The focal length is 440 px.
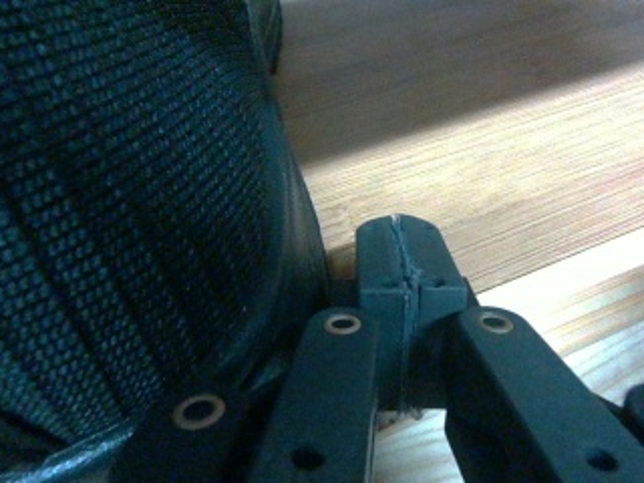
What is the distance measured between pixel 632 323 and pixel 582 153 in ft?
0.186

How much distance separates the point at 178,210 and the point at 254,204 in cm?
1.6

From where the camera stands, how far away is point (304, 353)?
6.3 cm

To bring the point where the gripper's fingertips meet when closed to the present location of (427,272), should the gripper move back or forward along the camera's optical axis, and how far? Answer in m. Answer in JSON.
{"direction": "back", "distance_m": 0.036}

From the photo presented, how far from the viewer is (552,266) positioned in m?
0.116

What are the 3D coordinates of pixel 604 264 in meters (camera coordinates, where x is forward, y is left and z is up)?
(0.116, -0.079, -0.006)

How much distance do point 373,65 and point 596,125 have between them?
0.082 metres

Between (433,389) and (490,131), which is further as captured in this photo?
(490,131)

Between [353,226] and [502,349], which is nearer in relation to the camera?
[502,349]

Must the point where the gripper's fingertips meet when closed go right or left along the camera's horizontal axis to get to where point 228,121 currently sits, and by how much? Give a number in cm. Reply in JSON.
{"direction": "left", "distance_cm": 3.2}

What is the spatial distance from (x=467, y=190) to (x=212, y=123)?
0.293 feet

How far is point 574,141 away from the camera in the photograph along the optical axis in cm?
13.8

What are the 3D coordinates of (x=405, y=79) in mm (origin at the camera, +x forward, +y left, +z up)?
(161, -31, 60)

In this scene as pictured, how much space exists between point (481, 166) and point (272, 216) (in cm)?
8.5

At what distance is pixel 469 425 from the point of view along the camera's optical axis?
0.216 ft

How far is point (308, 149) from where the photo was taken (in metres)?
0.145

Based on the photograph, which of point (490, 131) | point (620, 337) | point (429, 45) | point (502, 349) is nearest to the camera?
point (502, 349)

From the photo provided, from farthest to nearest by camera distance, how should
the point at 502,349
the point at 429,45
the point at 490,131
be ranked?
1. the point at 429,45
2. the point at 490,131
3. the point at 502,349

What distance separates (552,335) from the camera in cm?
10.7

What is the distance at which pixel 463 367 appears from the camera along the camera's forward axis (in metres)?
0.066

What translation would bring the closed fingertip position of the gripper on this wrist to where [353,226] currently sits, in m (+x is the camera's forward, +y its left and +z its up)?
(0.015, 0.008, 0.012)

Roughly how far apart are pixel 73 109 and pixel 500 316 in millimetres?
65

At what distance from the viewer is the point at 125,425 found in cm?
5.7

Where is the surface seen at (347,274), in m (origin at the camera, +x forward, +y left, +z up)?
(0.106, -0.006, -0.008)

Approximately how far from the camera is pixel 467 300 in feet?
0.257

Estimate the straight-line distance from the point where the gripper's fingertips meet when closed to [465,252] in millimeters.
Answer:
24
